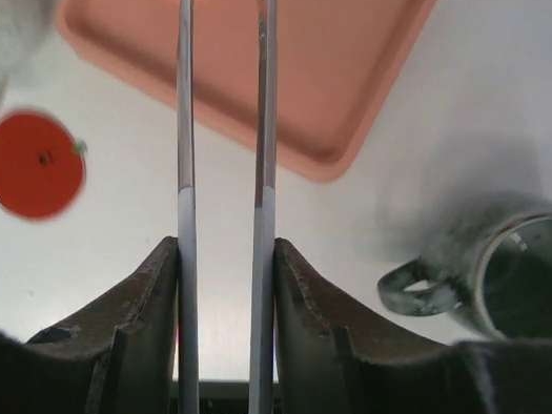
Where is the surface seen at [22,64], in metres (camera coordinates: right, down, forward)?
(-0.194, -0.109, 0.326)

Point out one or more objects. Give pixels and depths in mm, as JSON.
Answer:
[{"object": "grey mug", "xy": [551, 276], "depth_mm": 322}]

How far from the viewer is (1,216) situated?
0.338 m

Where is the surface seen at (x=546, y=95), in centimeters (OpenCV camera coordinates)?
(19.1, -8.0, 33.7)

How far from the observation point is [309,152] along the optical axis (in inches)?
12.64

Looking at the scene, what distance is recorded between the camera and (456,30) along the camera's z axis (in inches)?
13.01

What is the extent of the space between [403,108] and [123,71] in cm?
19.9

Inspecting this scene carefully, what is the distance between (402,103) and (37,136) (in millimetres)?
275

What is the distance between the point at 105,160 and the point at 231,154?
3.82 inches

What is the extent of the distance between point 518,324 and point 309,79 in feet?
0.694

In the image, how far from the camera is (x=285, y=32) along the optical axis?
1.040ft

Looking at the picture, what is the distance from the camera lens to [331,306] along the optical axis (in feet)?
0.301

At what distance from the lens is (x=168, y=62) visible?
1.032 feet

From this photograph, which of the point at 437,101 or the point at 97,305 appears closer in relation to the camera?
the point at 97,305

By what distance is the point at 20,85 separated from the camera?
0.328 meters

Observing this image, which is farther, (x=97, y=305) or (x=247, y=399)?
(x=247, y=399)

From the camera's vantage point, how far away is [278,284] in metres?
0.124

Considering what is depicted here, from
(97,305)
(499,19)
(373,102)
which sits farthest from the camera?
(499,19)
